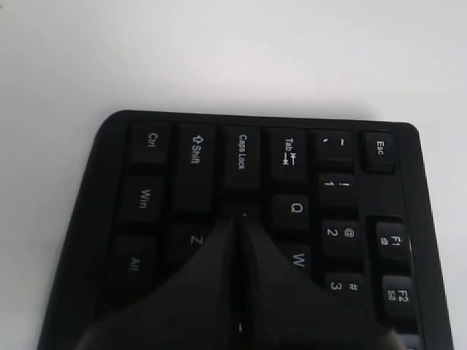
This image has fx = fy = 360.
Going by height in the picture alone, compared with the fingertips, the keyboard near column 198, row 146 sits higher.
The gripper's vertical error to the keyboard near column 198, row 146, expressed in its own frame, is 0.028 metres up.
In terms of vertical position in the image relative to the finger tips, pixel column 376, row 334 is further down.
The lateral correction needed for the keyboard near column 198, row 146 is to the left.
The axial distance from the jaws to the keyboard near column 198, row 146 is 0.039 metres.
